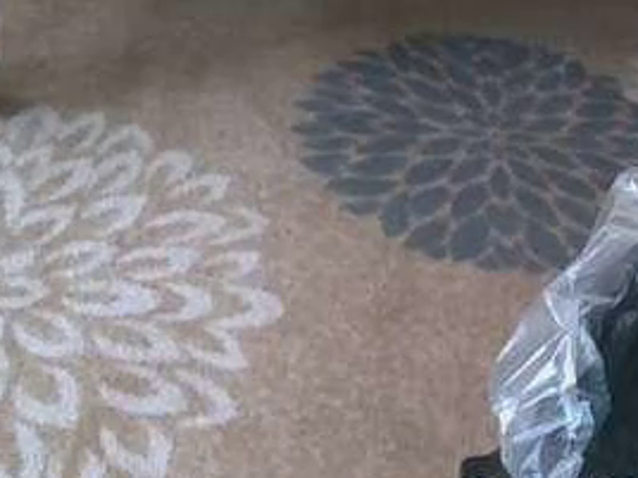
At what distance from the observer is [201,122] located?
2.904 feet

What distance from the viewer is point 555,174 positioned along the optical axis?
0.858 m

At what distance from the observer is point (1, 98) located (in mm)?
891

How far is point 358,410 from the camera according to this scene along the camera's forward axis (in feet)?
2.139

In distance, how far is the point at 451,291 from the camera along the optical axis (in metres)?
0.740

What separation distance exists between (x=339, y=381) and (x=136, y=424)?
0.137 metres

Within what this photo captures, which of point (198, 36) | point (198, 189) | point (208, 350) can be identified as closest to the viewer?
point (208, 350)

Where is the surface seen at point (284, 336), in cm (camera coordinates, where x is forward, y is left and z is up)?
(69.9, 2.3, -7.2)

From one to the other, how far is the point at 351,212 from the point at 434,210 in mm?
72

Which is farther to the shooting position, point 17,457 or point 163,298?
point 163,298

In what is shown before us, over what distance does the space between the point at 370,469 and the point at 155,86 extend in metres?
0.462

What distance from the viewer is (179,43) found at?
97.7 centimetres

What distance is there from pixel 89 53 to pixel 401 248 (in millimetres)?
384

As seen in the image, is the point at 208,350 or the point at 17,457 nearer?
the point at 17,457

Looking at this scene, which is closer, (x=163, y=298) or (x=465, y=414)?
(x=465, y=414)

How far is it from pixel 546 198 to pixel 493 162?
2.53 inches

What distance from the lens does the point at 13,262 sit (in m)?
0.742

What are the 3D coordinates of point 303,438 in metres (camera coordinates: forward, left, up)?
(0.634, 0.009, -0.134)

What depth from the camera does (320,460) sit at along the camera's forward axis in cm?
62.2

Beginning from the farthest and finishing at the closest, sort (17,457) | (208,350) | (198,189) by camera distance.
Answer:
(198,189)
(208,350)
(17,457)

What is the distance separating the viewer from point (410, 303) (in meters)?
0.729

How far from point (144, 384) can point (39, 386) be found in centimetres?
6.6

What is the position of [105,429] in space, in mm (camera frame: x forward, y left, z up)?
(636, 135, -124)
